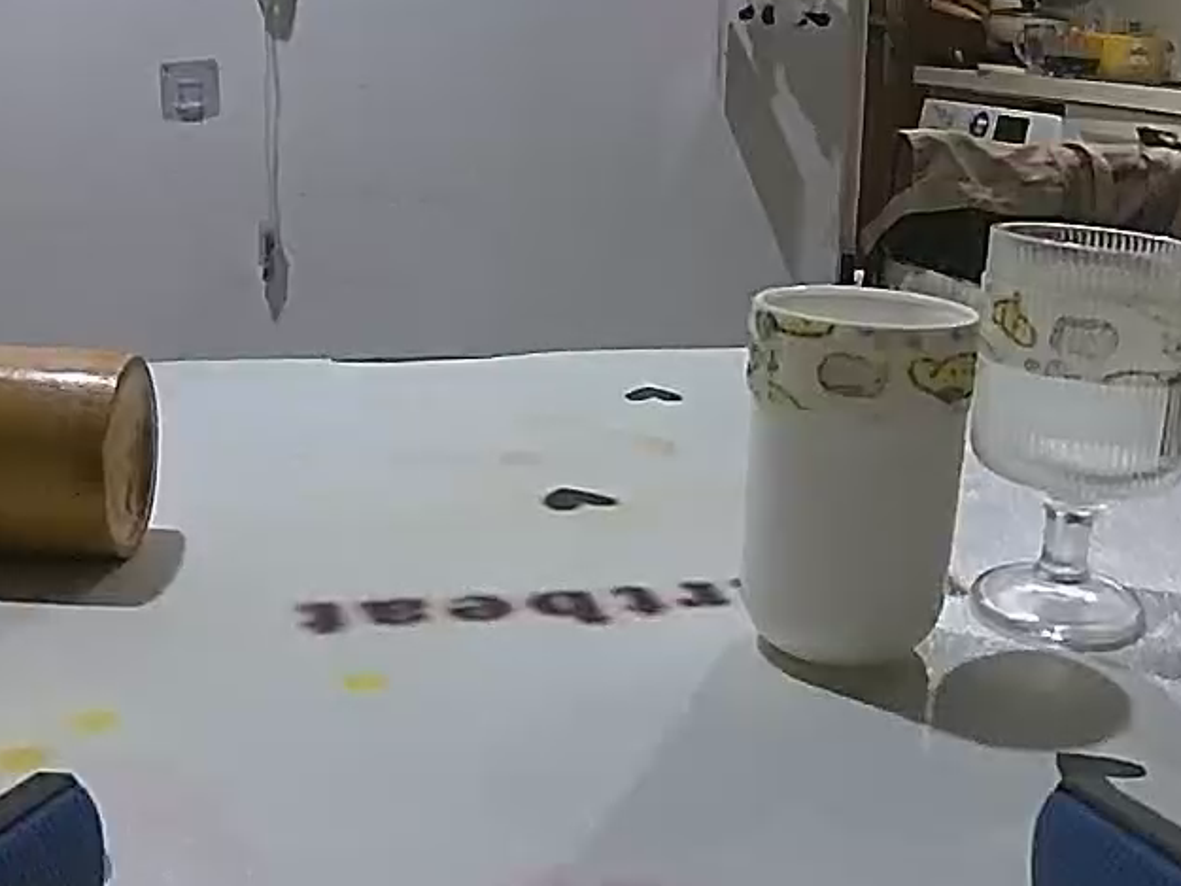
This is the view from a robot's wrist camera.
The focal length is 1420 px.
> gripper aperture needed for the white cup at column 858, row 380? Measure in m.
0.060 m
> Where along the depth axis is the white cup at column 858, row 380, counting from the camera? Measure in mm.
367 mm
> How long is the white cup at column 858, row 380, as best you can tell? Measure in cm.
10.8 cm
